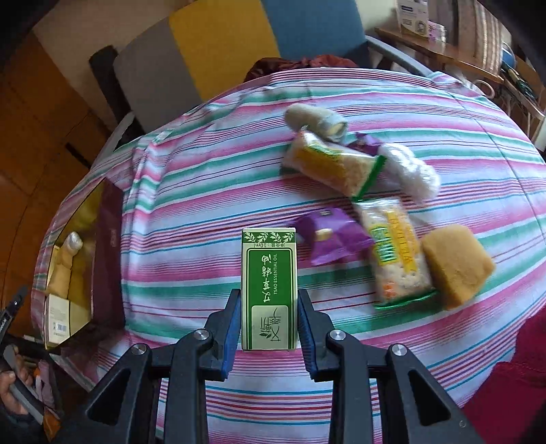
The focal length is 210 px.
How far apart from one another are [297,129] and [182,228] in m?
0.19

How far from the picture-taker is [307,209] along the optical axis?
0.696ft

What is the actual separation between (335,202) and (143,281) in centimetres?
24.2

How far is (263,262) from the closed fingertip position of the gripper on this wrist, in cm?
2.9

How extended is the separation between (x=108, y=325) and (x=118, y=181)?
339 millimetres

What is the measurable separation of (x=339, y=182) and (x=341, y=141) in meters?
0.09

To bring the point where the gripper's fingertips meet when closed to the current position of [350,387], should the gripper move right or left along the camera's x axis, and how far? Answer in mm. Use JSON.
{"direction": "right", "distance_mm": 24}

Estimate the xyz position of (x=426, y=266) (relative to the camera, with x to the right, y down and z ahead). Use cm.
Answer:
(13.2, 2.4, 13.7)

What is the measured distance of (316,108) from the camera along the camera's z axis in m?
0.22

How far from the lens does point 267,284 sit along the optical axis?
4.26 inches

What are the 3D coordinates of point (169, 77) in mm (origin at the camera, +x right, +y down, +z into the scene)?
(-436, -708, 644)

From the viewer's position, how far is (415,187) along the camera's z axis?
0.17m

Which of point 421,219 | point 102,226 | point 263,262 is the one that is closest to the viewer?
point 263,262

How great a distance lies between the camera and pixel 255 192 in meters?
0.24

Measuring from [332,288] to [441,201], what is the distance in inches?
6.41

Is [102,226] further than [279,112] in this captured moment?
No

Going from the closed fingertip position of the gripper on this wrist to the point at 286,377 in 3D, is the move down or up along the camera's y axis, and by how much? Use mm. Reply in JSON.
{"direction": "down", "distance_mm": 77}

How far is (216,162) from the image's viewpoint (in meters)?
0.28

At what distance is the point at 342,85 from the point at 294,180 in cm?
25.4

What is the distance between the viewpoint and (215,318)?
0.301 ft

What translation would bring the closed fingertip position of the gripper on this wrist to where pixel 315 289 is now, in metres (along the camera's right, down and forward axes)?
(0.039, 0.007, 0.045)

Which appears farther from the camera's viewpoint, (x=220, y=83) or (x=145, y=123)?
(x=145, y=123)

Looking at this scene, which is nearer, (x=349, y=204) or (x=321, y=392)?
(x=321, y=392)

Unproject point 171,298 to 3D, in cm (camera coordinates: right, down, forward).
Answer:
(-10.5, 6.5, 20.3)

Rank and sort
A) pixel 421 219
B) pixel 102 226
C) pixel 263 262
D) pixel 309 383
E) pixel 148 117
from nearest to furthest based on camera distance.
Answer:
pixel 263 262 → pixel 309 383 → pixel 421 219 → pixel 102 226 → pixel 148 117

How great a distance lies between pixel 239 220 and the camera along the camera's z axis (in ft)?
0.74

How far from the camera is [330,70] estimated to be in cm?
30.9
